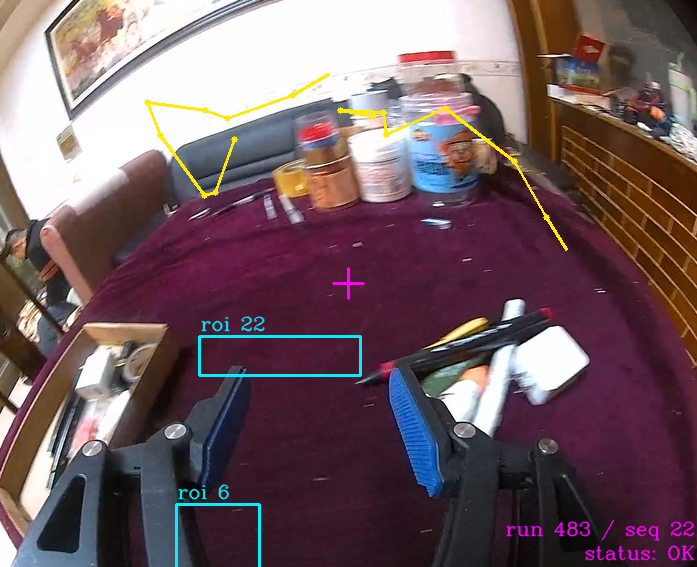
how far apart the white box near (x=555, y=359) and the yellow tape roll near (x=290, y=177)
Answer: around 53.1 cm
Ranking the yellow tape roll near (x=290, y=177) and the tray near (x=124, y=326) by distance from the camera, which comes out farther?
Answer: the yellow tape roll
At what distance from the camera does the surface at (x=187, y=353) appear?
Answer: around 29.3 cm
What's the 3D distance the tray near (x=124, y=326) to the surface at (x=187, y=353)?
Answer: around 9.9 cm
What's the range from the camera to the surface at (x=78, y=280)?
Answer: around 101.1 cm
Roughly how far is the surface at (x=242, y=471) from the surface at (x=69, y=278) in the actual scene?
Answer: around 152.2 cm
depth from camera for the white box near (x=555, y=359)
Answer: around 18.2 cm
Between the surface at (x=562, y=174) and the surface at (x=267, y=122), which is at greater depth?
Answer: the surface at (x=267, y=122)
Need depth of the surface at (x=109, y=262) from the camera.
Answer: around 116.5 cm
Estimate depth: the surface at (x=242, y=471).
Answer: around 18.4 cm
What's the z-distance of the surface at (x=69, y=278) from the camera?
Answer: around 100.0 cm
